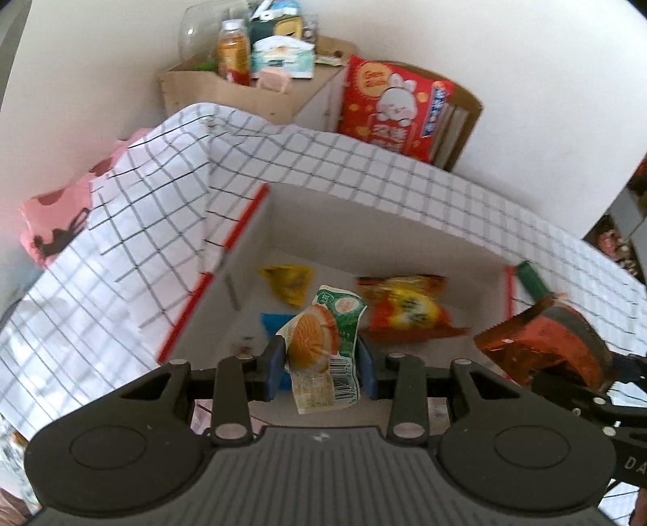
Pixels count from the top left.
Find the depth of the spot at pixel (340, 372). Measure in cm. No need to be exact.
14

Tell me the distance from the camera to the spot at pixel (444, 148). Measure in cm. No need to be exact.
99

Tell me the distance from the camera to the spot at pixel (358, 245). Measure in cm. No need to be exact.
33

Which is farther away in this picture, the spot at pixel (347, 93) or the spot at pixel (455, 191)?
spot at pixel (347, 93)

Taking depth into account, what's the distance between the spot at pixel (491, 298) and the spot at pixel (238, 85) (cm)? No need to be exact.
58

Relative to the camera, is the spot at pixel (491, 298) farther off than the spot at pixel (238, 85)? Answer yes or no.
no

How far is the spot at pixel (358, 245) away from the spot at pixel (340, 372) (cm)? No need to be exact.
21

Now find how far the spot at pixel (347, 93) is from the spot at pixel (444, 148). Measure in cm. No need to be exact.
41

